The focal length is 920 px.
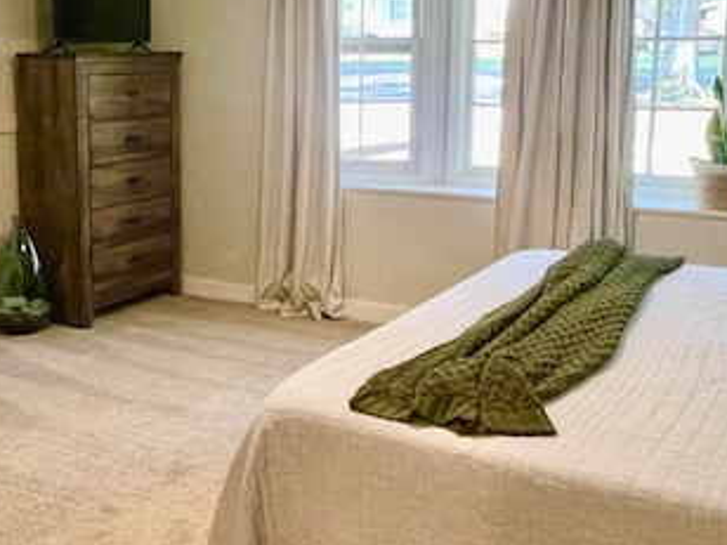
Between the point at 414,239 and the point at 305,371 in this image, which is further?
the point at 414,239

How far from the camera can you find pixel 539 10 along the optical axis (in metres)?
3.98

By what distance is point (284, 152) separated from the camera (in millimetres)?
4600

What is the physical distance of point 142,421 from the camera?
10.7 ft

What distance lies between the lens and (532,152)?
410 centimetres

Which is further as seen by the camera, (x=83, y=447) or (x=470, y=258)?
(x=470, y=258)

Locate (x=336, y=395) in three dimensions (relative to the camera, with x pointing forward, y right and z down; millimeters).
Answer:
(1894, -60, 248)

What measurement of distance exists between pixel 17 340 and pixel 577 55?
2.78m

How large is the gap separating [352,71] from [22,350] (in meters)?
2.13

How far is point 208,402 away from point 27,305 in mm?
1333

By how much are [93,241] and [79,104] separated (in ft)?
2.22

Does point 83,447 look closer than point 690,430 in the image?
No

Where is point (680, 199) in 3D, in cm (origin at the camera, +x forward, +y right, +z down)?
(428, 137, -33)

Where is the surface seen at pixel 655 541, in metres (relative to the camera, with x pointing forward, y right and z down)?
(1.57, 0.45, 0.42)

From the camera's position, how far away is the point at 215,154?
193 inches

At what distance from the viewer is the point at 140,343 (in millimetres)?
4168

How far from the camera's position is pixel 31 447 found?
3.02 meters

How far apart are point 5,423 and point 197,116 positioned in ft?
7.34

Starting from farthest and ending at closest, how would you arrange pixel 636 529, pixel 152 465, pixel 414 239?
1. pixel 414 239
2. pixel 152 465
3. pixel 636 529

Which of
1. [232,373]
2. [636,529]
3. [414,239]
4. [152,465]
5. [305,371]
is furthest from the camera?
[414,239]

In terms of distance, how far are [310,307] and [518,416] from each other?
299 cm

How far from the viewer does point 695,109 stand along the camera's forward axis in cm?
419

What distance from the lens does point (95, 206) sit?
4.35m
